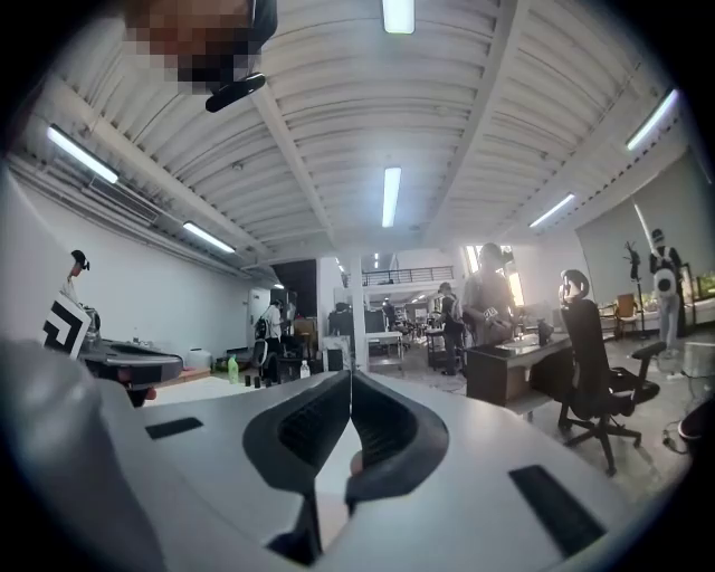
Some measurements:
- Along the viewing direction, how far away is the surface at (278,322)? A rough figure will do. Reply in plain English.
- In camera coordinates, the surface at (278,322) has a depth of 2.7 m.
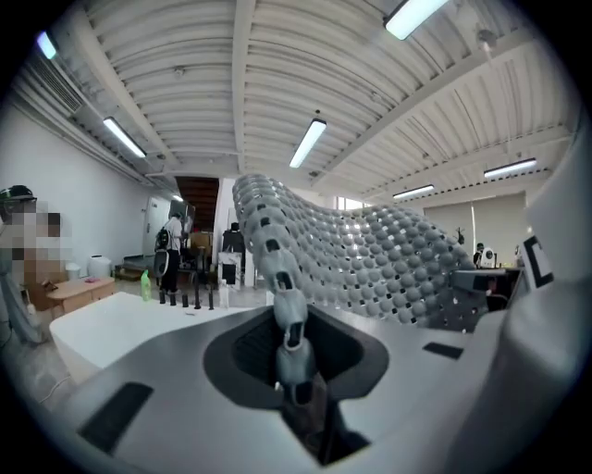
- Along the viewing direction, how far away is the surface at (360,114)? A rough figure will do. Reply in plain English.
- In camera coordinates, the surface at (360,114) has a depth of 1.4 m.
